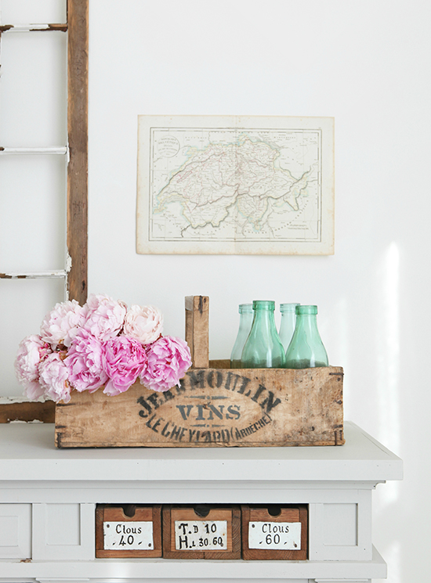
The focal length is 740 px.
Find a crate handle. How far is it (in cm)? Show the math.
Position in the image: (197, 329)
Endpoints: (196, 296), (200, 368)
Size in the image = sqrt((200 - 196)**2 + (368 - 296)**2) = 72 px
Physical size ~ 13.1 cm
Depth = focal length * physical size / size in the image = 740 * 13.1 / 72 = 134.6 cm
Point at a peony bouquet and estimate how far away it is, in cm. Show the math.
Position in the image: (99, 350)
Endpoints: (16, 357), (186, 344)
Size in the image = sqrt((186 - 16)**2 + (357 - 344)**2) = 170 px
Physical size ~ 29.7 cm
Depth = focal length * physical size / size in the image = 740 * 29.7 / 170 = 129.3 cm
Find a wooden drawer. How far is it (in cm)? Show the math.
Position in the image: (201, 532)
Endpoints: (163, 532), (240, 533)
Size in the image = sqrt((240 - 163)**2 + (533 - 532)**2) = 77 px
Physical size ~ 13.2 cm
Depth = focal length * physical size / size in the image = 740 * 13.2 / 77 = 126.9 cm
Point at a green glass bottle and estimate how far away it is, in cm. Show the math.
Position in the image: (263, 340)
Endpoints: (262, 368), (264, 300)
Size in the image = sqrt((264 - 262)**2 + (368 - 300)**2) = 68 px
Physical size ~ 12.8 cm
Depth = focal length * physical size / size in the image = 740 * 12.8 / 68 = 139.3 cm
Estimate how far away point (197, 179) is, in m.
1.636
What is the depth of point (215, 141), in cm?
163.7
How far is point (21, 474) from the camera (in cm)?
125.7
